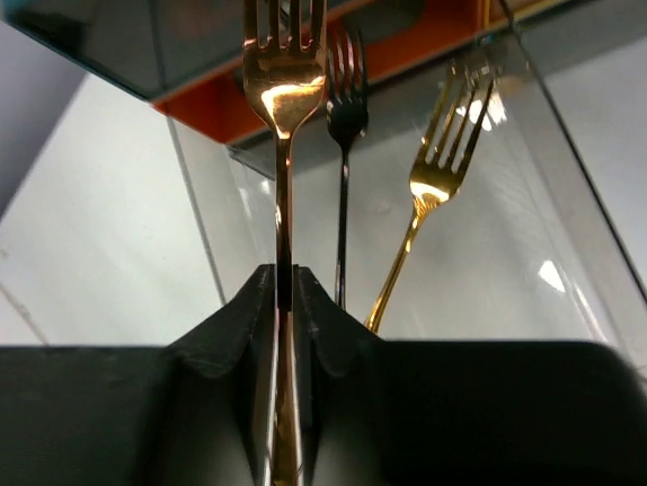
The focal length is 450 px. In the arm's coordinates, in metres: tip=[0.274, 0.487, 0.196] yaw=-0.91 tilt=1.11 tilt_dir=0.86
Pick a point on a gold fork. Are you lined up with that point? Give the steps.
Gold fork: at (435, 182)
Spot straight below the gripper: (282, 275)
Error right in the picture ≈ 0.047 m
Error up in the picture ≈ 0.054 m
Picture right, in the arm's axes = (cos(yaw), sin(yaw)) = (cos(-0.91), sin(-0.91)) = (0.614, -0.790)
Picture up, in the arm's axes = (-sin(yaw), cos(yaw)) = (0.790, 0.614)
Move = error right × picture right + error up × picture up = 0.047 × (0.614, -0.790) + 0.054 × (0.790, 0.614) = (0.072, -0.004) m
Target = tip + move = (0.274, 0.487) + (0.072, -0.004) = (0.346, 0.483) m
Distance to move = √(0.072² + (-0.004)²) = 0.072 m
Lined up (within 0.02 m)? 0.072 ≥ 0.02, so no
